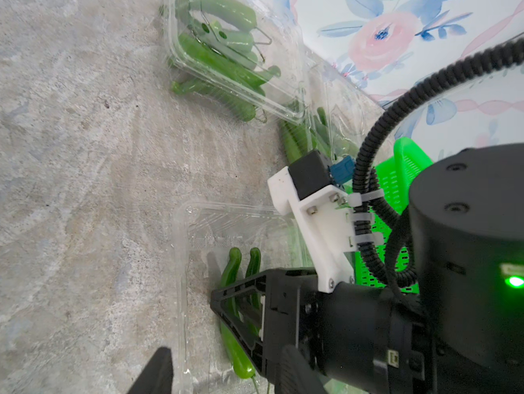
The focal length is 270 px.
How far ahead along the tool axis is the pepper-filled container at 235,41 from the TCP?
26.3cm

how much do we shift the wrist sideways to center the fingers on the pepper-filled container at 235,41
0.8cm right

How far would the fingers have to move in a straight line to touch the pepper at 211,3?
30.5cm

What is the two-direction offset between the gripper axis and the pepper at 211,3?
1.7cm left, then 13.7cm up

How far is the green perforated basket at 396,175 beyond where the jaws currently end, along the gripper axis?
28.2cm

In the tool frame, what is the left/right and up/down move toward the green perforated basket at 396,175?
23.4cm right, then 4.5cm down

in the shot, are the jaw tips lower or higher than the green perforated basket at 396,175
lower

